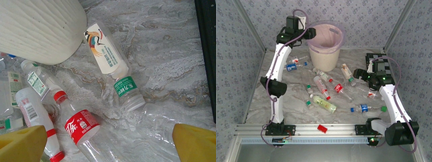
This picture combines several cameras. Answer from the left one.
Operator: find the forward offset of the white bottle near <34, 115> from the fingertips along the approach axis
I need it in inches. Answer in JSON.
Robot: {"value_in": 7.3}
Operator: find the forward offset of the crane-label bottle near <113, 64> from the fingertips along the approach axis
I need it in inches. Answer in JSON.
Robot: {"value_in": 6.8}
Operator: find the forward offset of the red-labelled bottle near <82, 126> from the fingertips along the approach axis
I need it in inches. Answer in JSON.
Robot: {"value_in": 4.9}
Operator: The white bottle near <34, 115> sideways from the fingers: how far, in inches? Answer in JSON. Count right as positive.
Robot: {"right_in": -7.2}
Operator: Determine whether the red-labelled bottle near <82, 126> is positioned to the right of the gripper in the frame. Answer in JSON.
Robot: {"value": false}
